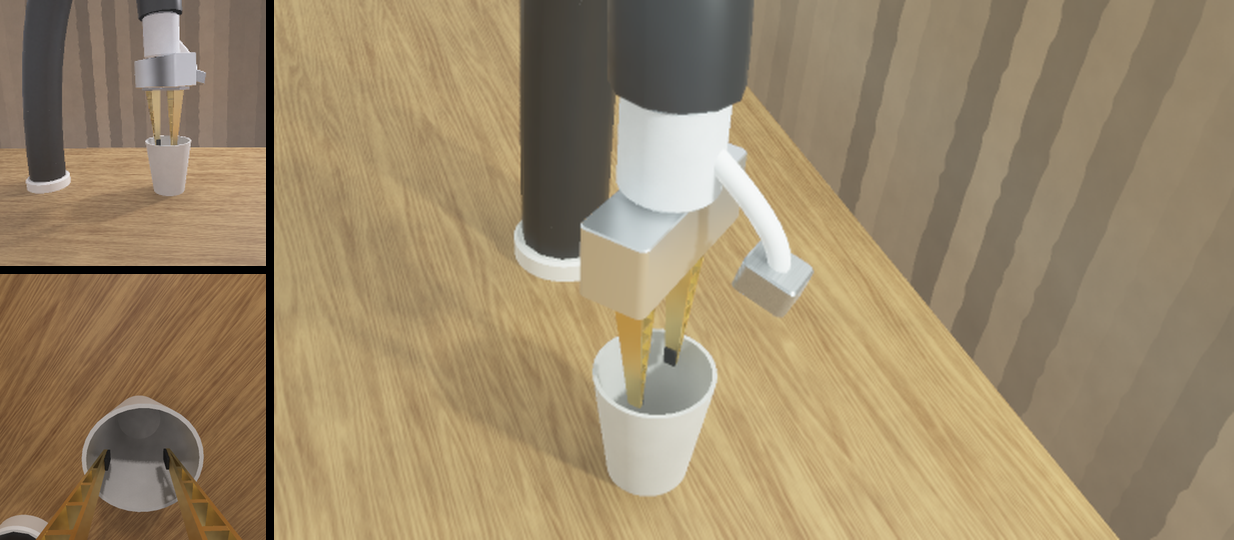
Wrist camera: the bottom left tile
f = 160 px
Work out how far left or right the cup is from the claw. Right: 6 millimeters
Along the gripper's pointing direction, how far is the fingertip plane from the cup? 47 millimeters
